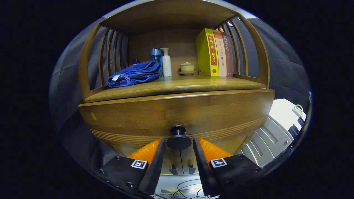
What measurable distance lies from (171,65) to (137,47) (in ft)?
0.929

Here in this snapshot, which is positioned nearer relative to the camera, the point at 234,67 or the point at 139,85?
the point at 139,85

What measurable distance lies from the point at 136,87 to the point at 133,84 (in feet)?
0.237

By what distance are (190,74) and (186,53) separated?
0.184m

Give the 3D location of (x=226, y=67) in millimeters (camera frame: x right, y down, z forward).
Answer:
(223, -196, 355)

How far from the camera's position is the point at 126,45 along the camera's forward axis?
0.394 m

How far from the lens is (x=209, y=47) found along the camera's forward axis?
317 mm

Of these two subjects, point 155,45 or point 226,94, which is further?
point 155,45

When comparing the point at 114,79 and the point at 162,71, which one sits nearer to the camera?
the point at 114,79

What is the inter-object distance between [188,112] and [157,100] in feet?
0.192

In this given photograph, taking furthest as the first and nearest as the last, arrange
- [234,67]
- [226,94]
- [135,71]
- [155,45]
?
[155,45] > [234,67] > [135,71] > [226,94]

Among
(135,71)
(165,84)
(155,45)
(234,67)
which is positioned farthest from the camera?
(155,45)

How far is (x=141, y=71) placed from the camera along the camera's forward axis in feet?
0.917

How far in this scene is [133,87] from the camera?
221 mm

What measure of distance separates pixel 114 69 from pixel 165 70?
291mm

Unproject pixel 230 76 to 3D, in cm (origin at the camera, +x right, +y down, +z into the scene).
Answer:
(25.4, -15.1, 37.5)

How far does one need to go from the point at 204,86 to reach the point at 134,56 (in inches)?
21.58

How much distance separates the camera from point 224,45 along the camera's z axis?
1.011ft

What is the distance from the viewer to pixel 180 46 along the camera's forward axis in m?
0.471

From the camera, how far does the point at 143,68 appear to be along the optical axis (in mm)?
300

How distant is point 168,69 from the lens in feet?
1.603

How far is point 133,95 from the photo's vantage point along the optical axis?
0.180m

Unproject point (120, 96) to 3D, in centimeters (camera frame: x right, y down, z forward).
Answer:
(-13.7, -1.8, 17.9)
